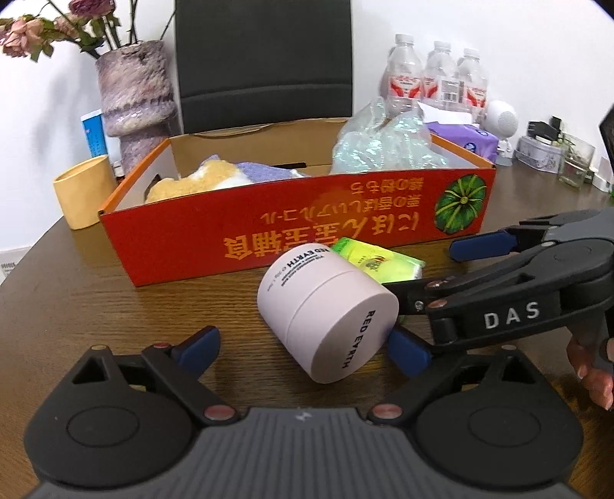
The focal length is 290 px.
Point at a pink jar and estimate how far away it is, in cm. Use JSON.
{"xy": [325, 311], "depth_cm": 11.6}
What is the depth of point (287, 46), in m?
0.314
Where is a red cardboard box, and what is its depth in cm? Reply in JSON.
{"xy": [307, 231], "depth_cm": 20.9}
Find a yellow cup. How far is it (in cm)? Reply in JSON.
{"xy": [83, 188], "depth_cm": 28.5}
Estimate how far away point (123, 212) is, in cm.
16.6
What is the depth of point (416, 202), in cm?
21.2
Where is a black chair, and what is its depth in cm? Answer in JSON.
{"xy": [265, 57], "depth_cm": 32.4}
